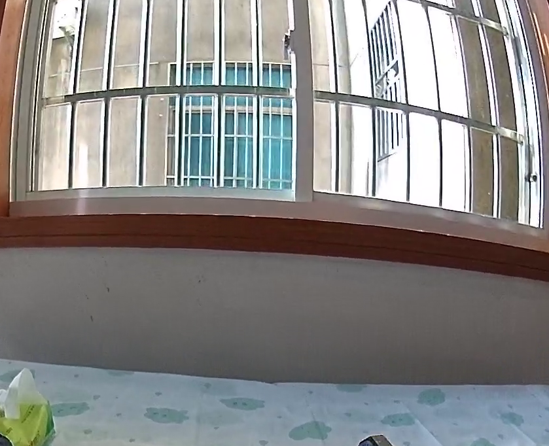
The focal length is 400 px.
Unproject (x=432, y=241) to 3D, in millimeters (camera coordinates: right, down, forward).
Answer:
(332, 23, 801)

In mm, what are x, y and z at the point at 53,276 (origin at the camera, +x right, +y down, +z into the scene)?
(-468, 101, 762)

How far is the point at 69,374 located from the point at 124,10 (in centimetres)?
98.2

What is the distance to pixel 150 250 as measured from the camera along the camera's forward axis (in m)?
0.777

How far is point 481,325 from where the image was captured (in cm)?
81.5

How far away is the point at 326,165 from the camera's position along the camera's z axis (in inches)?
40.51

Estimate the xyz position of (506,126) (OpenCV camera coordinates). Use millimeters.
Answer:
(715, -331, 1069)

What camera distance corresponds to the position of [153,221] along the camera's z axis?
2.525ft

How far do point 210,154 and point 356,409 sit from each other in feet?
2.290

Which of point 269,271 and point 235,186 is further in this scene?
point 235,186

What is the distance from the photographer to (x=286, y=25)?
1024 mm

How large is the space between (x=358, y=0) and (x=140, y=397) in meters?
1.150

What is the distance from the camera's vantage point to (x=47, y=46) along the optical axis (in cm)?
93.7

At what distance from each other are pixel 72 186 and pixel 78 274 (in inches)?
13.35

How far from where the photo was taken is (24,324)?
755 mm

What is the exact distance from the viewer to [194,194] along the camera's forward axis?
889 mm

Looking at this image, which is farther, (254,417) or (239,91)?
(239,91)

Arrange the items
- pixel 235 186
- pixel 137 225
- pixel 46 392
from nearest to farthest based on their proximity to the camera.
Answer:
pixel 46 392 < pixel 137 225 < pixel 235 186

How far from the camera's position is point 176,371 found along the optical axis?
772 millimetres

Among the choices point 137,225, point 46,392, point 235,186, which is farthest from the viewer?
point 235,186

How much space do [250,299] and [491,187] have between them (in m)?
0.792

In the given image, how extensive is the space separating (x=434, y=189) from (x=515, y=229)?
0.250m

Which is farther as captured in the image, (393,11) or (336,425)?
(393,11)
